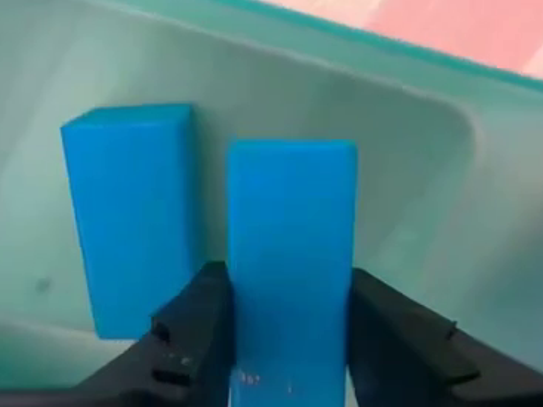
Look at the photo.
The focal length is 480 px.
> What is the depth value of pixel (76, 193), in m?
~0.124 meters.
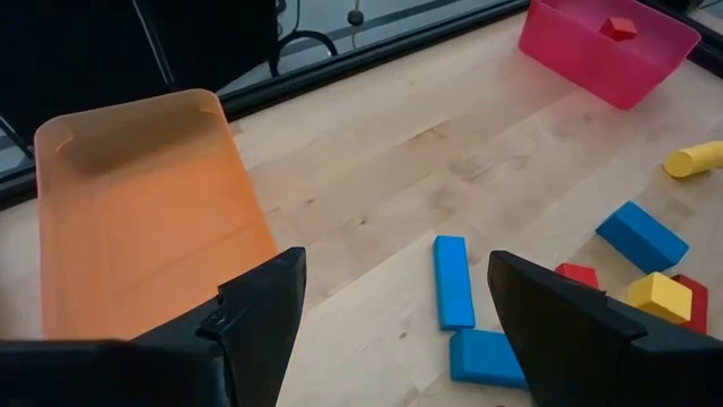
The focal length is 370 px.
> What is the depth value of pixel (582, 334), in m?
~0.068 meters.
